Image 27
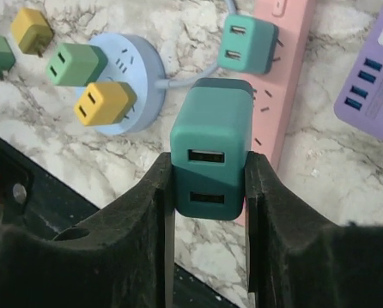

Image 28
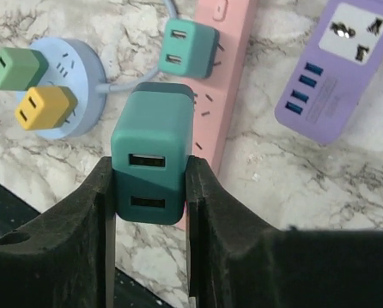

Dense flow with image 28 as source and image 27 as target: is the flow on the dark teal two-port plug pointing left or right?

right

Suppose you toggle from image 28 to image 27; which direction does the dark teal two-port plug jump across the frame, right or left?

right

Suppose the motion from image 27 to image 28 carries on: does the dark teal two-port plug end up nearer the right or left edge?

left

